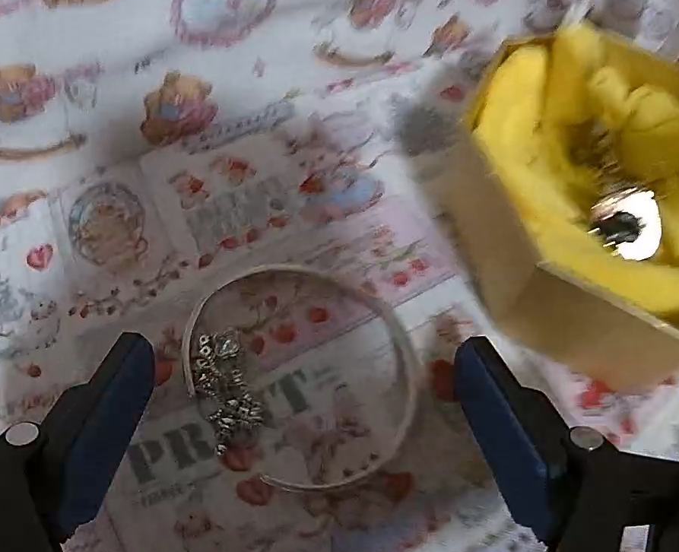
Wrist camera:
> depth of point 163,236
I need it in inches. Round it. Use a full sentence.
Point 163,236 lies at roughly 6 in from the camera.
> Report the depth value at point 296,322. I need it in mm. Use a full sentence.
Measured from the camera, point 296,322 is 132 mm away.
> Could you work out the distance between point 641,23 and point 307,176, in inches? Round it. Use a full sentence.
The 3D distance between point 641,23 and point 307,176 comes to 10 in.
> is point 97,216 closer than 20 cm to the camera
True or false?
True.
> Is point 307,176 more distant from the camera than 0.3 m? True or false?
False.
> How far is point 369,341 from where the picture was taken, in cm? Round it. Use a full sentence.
Relative to the camera, point 369,341 sits at a depth of 13 cm.
